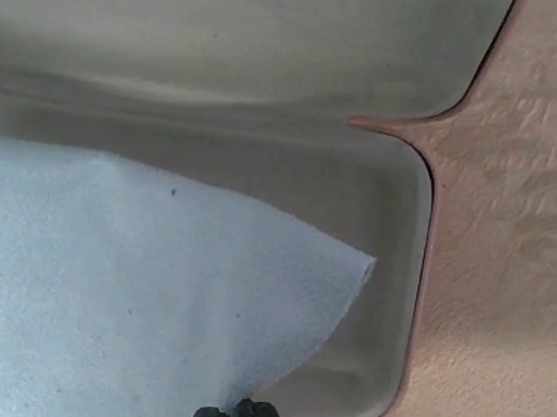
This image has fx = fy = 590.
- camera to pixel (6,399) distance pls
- about 102 mm
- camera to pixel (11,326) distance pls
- about 99 mm
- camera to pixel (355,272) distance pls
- about 90 mm
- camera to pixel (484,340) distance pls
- about 141 mm
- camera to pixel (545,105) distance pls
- about 144 mm
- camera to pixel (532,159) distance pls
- about 143 mm
